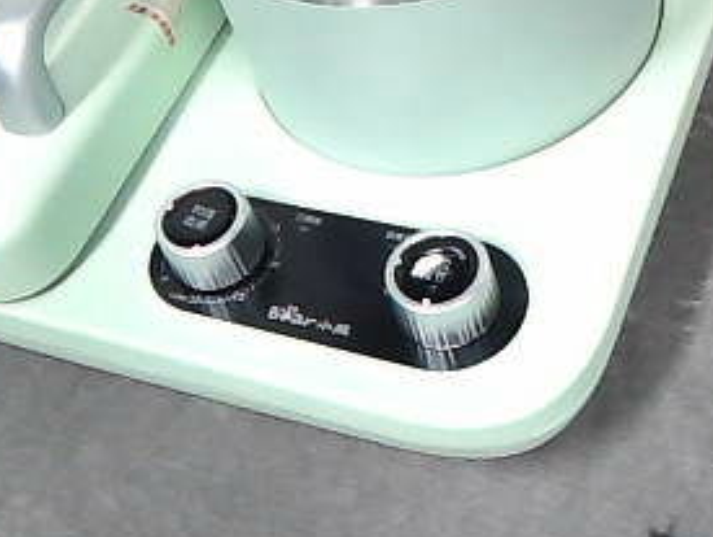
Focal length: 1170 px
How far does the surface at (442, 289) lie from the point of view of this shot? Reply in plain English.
353 mm or so.
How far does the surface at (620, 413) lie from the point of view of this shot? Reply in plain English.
394 mm or so.
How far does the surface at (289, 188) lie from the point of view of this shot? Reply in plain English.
415 mm or so.
